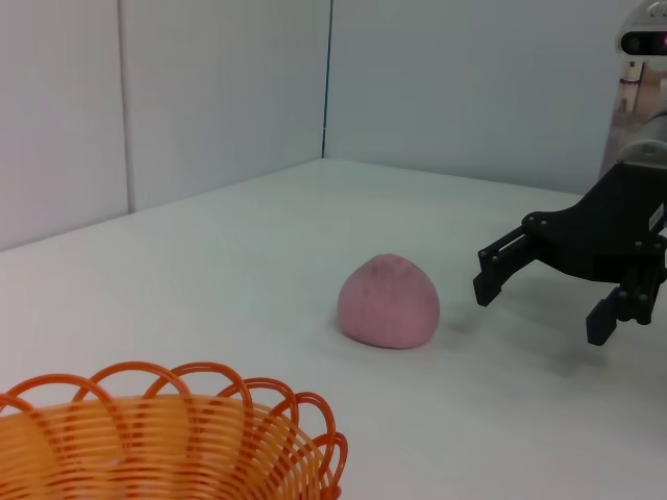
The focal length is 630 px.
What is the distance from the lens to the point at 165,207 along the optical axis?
0.640m

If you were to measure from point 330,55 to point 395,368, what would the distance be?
59.7 centimetres

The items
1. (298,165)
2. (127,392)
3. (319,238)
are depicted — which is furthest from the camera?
(298,165)

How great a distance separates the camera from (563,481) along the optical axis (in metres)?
0.278

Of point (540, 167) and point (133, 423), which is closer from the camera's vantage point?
point (133, 423)

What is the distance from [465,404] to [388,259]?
10.2cm

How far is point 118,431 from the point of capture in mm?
258

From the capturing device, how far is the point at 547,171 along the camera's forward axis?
0.787 m

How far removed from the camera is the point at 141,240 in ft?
1.789

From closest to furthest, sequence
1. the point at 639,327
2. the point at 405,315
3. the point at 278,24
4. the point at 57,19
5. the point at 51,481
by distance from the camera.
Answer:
the point at 51,481
the point at 405,315
the point at 639,327
the point at 57,19
the point at 278,24

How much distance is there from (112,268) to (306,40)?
44.8 cm

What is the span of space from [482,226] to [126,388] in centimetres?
41.1

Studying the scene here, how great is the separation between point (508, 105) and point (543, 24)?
0.098m

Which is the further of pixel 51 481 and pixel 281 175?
pixel 281 175

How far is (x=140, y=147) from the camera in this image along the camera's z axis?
0.603 metres

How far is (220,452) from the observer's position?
0.863ft

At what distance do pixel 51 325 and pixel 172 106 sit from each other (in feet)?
0.984

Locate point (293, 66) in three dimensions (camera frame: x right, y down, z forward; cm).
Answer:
(-4.0, -23.2, 78.8)

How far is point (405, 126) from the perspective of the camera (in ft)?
2.769

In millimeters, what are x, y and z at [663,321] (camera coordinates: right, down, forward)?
(231, 47, 439)

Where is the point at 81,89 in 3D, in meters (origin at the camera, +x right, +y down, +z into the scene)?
(-0.203, -0.137, 0.533)

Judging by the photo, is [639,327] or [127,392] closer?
[127,392]

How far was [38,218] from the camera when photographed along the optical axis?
526mm
